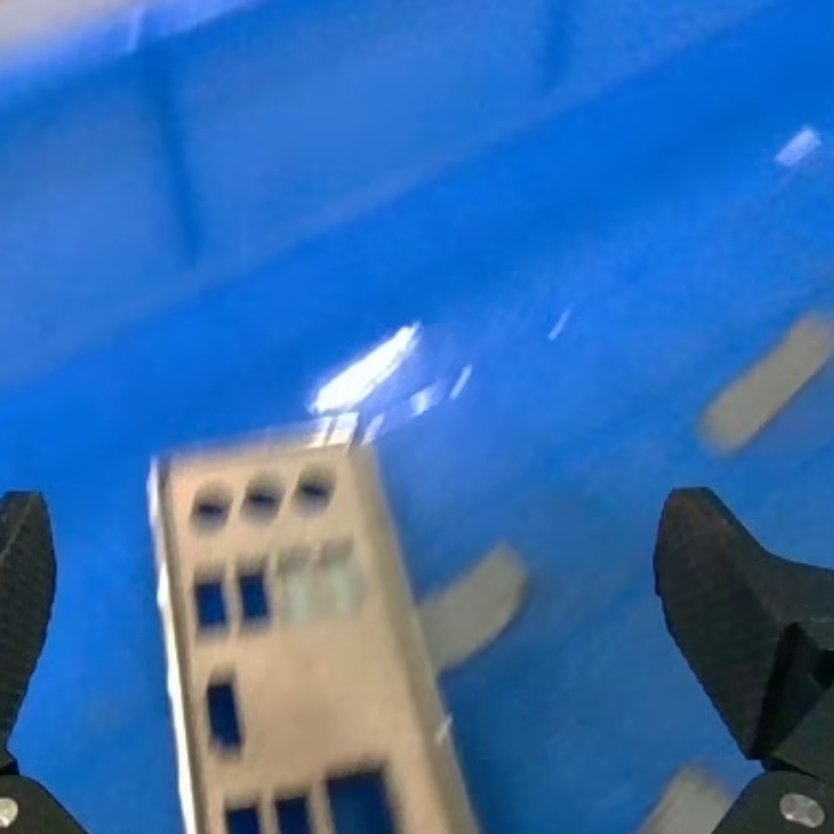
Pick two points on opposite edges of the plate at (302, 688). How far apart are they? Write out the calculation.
Actual size ≈ 4.9 cm
Edge pixels: (171, 692), (433, 663)
Size in pixels = √((433 - 171)² + (692 - 663)²) = 264 px
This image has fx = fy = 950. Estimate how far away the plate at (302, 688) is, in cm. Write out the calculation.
Distance = focal length · actual size / size in pixels = 950 · 4.9 / 264 = 17.6 cm
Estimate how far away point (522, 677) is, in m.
0.18
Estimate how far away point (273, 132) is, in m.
0.23
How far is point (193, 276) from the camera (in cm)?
24.9
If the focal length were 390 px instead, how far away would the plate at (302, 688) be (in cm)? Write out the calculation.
Distance = focal length · actual size / size in pixels = 390 · 4.9 / 264 = 7.2 cm
